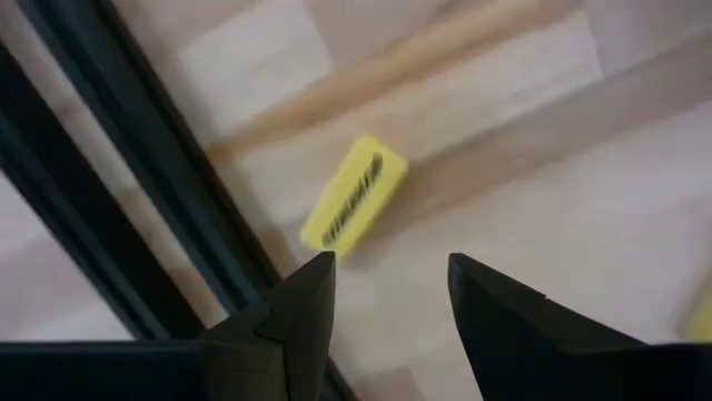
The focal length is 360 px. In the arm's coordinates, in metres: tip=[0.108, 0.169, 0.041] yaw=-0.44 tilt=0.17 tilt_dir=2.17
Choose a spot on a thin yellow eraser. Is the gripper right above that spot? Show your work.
Thin yellow eraser: pixel (372, 172)
Going straight down, the gripper lands at: (399, 219)
Offset right in the picture: about -0.010 m
Offset up in the picture: about 0.022 m
Picture right, in the arm's axes = (cos(yaw), sin(yaw)) = (cos(-0.44), sin(-0.44)) = (0.905, -0.426)
Picture up, in the arm's axes = (-sin(yaw), cos(yaw)) = (0.426, 0.905)
Move = offset right * picture right + offset up * picture up = -0.010 * (0.905, -0.426) + 0.022 * (0.426, 0.905) = (0.000, 0.024) m
New position = tip + move = (0.108, 0.169) + (0.000, 0.024) = (0.108, 0.193) m
Distance to move = sqrt(0.000^2 + 0.024^2) = 0.024 m
Lined up (within 0.02 m)? 0.024 >= 0.02, so no
